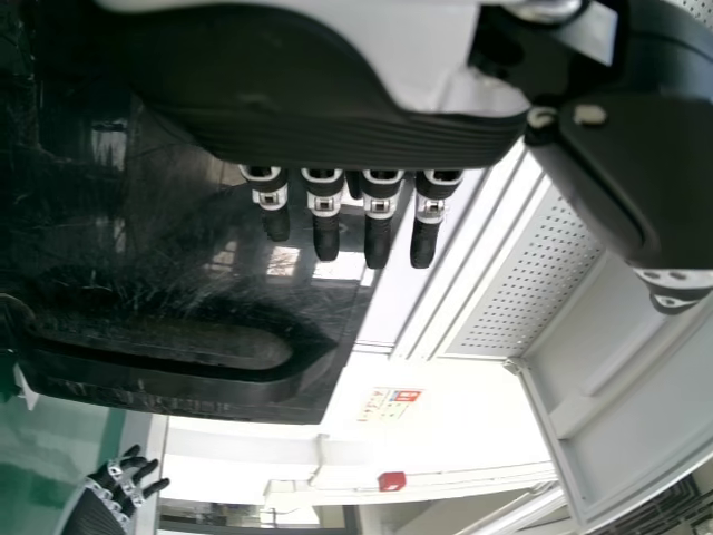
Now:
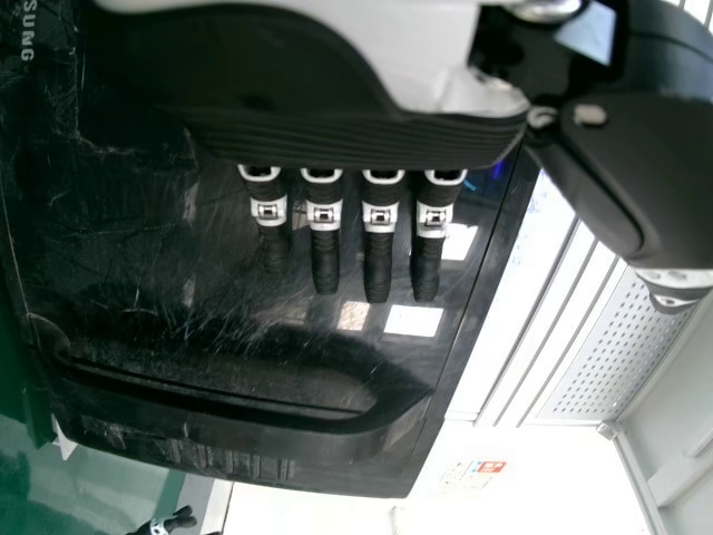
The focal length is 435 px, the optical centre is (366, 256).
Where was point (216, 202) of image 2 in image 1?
[159, 203]
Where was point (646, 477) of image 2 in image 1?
[548, 411]
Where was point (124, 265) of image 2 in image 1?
[81, 251]
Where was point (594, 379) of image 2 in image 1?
[499, 318]
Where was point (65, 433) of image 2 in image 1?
[30, 385]
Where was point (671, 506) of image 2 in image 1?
[571, 439]
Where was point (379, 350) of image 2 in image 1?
[292, 314]
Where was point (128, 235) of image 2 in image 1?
[85, 228]
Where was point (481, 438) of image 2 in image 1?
[396, 371]
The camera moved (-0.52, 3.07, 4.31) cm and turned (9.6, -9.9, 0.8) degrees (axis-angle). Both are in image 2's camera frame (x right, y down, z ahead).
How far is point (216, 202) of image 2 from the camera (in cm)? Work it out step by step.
Match in image 1: (159, 203)
Lens distortion: too large to triangulate
Estimated depth ≈ 16.3 cm
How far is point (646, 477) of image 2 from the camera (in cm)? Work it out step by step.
Match in image 1: (548, 411)
Lens distortion: too large to triangulate
Estimated depth ≈ 59.3 cm
